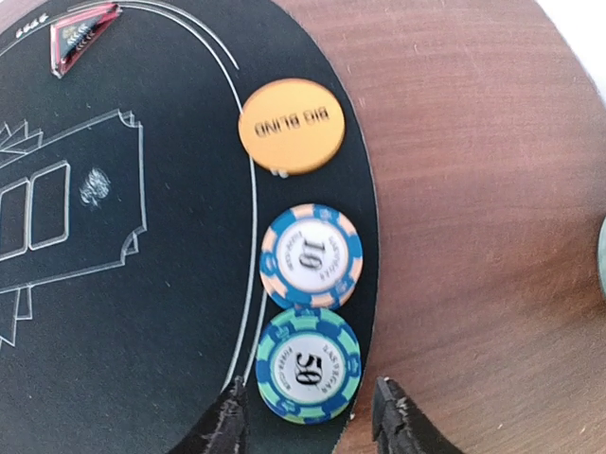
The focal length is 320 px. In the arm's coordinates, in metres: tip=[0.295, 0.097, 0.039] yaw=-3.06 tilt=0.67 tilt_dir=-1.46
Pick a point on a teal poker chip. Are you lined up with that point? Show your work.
Teal poker chip: pixel (308, 354)
Spot straight below the gripper: (314, 381)
Error right in the picture ≈ -0.002 m
Error up in the picture ≈ 0.011 m
Picture right, in the arm's axes = (cos(yaw), sin(yaw)) = (cos(-3.06), sin(-3.06)) = (-0.997, -0.082)
Picture up, in the arm's axes = (-sin(yaw), cos(yaw)) = (0.082, -0.997)
Move = error right * picture right + error up * picture up = -0.002 * (-0.997, -0.082) + 0.011 * (0.082, -0.997) = (0.003, -0.011) m
Target = tip + move = (0.295, 0.097) + (0.003, -0.011) = (0.298, 0.086) m
Length of the move = sqrt(0.003^2 + (-0.011)^2) = 0.011 m
Lined up (within 0.02 m)? 0.011 < 0.02, so yes
